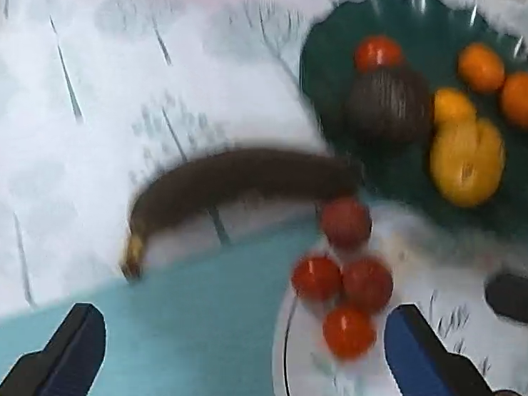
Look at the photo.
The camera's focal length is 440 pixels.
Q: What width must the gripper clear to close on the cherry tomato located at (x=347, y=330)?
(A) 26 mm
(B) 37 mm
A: (A) 26 mm
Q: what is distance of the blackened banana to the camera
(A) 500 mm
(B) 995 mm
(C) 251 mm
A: (C) 251 mm
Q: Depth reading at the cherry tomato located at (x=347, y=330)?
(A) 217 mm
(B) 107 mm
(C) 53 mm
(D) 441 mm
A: (A) 217 mm
